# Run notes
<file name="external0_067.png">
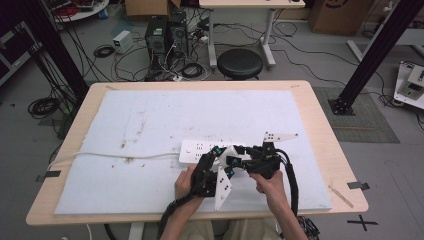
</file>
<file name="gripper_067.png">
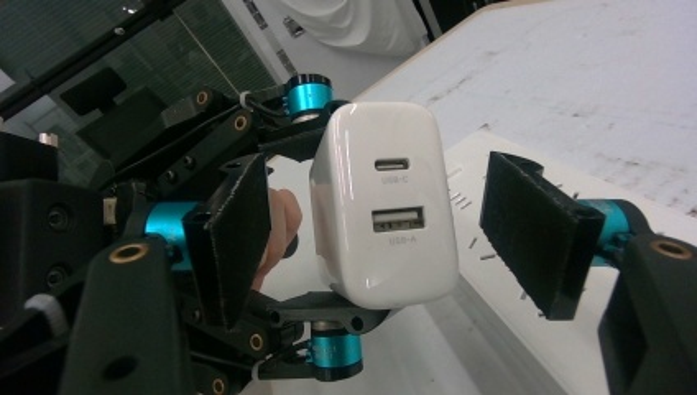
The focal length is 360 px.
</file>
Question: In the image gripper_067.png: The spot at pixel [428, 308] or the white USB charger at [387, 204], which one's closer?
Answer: white USB charger at [387, 204]

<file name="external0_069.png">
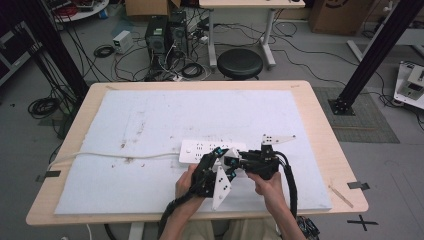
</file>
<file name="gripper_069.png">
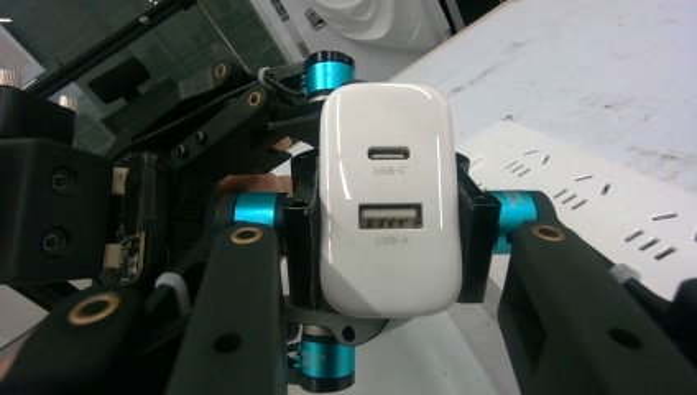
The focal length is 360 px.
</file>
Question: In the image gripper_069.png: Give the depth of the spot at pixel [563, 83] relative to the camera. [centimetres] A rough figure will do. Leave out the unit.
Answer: 32

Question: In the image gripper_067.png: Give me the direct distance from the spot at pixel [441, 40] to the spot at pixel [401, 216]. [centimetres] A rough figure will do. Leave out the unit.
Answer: 61

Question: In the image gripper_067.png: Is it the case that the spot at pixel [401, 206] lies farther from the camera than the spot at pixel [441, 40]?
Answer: no

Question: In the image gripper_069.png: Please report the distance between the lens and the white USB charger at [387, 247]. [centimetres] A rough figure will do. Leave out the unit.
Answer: 8

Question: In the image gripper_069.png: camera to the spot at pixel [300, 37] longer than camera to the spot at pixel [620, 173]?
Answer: yes

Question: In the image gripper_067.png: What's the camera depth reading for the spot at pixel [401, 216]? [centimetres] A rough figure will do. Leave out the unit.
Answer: 8

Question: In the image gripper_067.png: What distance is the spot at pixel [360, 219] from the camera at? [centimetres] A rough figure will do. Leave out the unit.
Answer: 8

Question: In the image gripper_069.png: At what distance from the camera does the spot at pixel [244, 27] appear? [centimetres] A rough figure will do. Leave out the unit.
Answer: 162

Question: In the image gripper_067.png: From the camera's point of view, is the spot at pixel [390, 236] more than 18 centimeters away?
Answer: no

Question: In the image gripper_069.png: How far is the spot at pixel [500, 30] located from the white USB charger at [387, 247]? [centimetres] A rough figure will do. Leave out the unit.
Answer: 54

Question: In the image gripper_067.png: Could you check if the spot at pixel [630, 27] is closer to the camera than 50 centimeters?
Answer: yes

